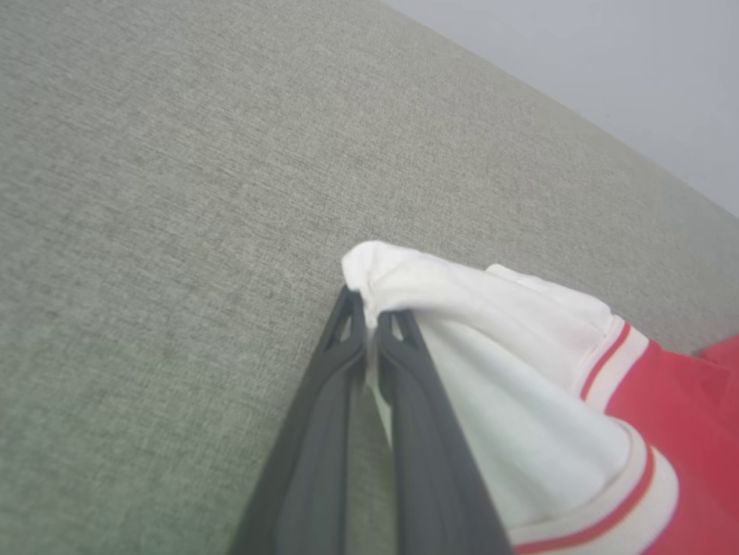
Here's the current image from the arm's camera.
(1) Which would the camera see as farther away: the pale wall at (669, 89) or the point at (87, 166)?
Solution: the pale wall at (669, 89)
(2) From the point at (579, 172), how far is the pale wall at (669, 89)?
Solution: 430 mm
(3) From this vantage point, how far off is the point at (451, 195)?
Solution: 191 mm
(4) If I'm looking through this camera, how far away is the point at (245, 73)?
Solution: 183 mm
